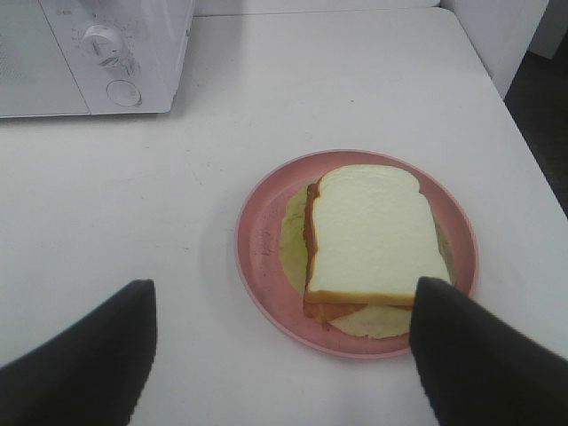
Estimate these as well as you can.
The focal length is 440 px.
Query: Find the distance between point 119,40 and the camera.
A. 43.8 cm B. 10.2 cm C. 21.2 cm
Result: A.
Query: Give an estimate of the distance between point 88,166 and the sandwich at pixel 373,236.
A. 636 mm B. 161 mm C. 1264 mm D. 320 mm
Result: D.
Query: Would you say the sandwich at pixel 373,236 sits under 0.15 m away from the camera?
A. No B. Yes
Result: A.
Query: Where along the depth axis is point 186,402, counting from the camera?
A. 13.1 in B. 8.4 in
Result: A.
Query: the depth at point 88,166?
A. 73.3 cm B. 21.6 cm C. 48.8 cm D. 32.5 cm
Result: C.
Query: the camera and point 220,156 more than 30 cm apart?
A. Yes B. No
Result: A.
